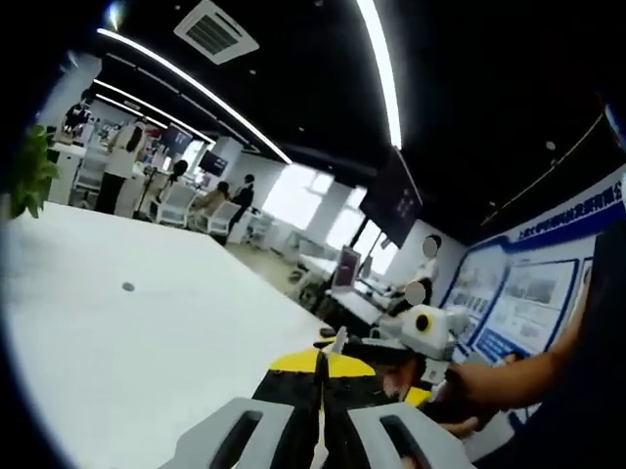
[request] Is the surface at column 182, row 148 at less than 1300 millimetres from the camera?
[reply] no
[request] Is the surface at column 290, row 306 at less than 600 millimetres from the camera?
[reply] no
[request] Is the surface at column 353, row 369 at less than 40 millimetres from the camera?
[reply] no
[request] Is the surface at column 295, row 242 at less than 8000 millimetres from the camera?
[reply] yes
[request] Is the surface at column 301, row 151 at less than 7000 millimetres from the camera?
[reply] yes
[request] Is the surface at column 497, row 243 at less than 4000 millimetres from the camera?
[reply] yes
